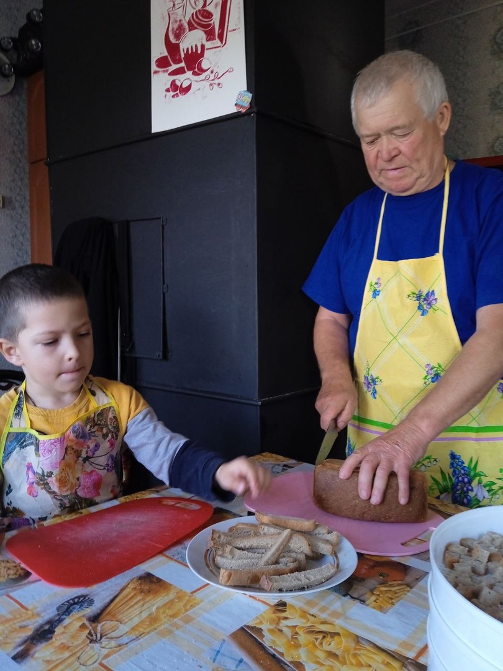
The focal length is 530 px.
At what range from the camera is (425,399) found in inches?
39.0

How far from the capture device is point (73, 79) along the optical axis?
2.23m

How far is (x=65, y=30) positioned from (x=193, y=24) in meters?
0.79

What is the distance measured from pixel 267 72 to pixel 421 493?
53.7 inches

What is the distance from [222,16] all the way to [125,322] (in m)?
1.11

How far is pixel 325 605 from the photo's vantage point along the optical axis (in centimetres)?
67

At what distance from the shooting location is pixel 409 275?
121 cm

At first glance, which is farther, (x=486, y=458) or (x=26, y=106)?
(x=26, y=106)

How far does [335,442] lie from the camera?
209 cm

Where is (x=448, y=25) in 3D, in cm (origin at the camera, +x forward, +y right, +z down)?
(266, 98, -154)

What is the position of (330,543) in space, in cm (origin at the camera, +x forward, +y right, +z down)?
(78, 12, 30)

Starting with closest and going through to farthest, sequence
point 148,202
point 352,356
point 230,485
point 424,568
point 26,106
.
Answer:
point 424,568, point 230,485, point 352,356, point 148,202, point 26,106

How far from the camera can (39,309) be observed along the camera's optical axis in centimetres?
115

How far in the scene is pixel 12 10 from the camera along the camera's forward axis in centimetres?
365

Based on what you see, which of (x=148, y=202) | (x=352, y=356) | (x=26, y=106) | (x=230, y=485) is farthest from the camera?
(x=26, y=106)

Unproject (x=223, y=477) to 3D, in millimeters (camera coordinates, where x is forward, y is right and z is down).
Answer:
(980, -52, 260)

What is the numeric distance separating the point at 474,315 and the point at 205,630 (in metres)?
0.85

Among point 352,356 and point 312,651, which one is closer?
point 312,651

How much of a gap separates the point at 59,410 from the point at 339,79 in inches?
62.5

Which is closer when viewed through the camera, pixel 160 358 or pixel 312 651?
pixel 312 651

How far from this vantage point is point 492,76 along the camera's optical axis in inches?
99.4

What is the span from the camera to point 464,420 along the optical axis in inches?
45.5

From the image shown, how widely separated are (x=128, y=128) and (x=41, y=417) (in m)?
1.29
